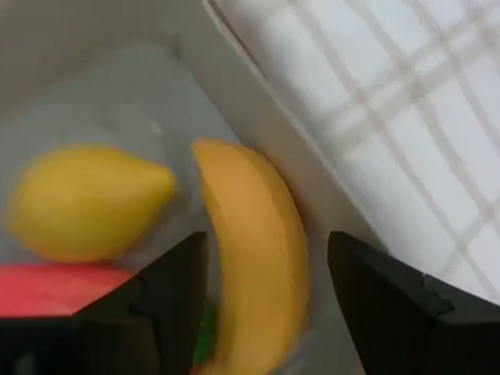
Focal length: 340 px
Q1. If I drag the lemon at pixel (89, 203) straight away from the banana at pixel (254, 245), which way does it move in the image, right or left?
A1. Left.

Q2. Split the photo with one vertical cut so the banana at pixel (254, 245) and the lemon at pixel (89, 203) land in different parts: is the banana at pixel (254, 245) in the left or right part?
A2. Right.

